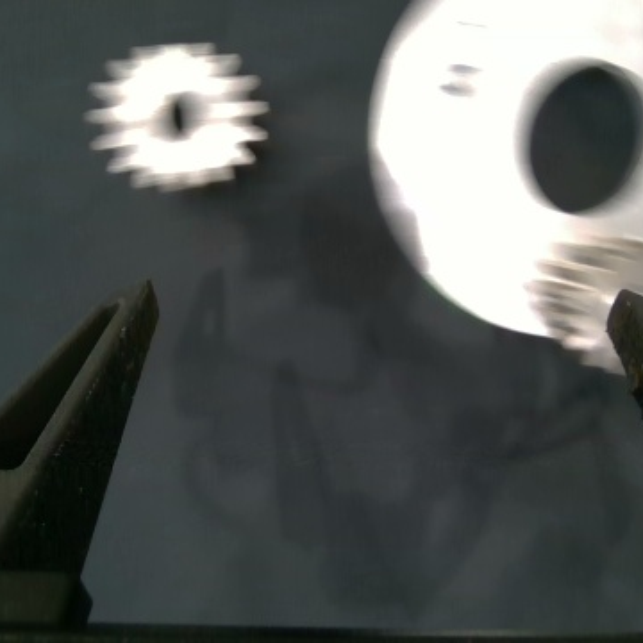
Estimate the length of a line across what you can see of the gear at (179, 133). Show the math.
Physical size ≈ 4.1 cm
Edge pixels: (170, 45), (186, 187)
Size in the image = sqrt((186 - 170)^2 + (187 - 45)^2) = 143 px
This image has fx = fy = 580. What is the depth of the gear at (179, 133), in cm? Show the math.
Distance = focal length * physical size / size in the image = 580 * 4.1 / 143 = 16.6 cm
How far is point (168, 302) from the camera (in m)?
0.207
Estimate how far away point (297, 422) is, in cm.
21.9
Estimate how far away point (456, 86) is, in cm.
19.0
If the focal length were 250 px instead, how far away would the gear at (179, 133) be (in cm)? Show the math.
Distance = focal length * physical size / size in the image = 250 * 4.1 / 143 = 7.2 cm
